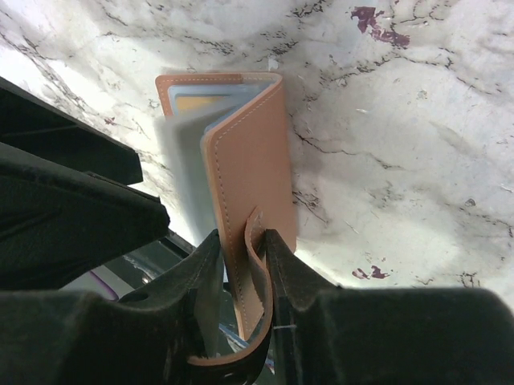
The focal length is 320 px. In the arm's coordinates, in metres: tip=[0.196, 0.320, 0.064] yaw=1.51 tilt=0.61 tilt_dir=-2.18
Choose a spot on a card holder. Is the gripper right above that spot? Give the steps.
Card holder: at (245, 148)
Where the gripper would land: (277, 204)
Offset right in the picture ≈ 0.004 m
Offset up in the picture ≈ 0.047 m
Picture right, in the arm's axes = (cos(yaw), sin(yaw)) = (cos(1.51), sin(1.51)) = (0.061, 0.998)
Picture up, in the arm's axes = (-sin(yaw), cos(yaw)) = (-0.998, 0.061)
Move = offset right · picture right + offset up · picture up = 0.004 · (0.061, 0.998) + 0.047 · (-0.998, 0.061) = (-0.047, 0.007) m
New position = tip + move = (0.196, 0.320) + (-0.047, 0.007) = (0.149, 0.327) m
Distance to move = √((-0.047)² + 0.007²) = 0.048 m
Lined up (within 0.02 m)? 0.048 ≥ 0.02, so no
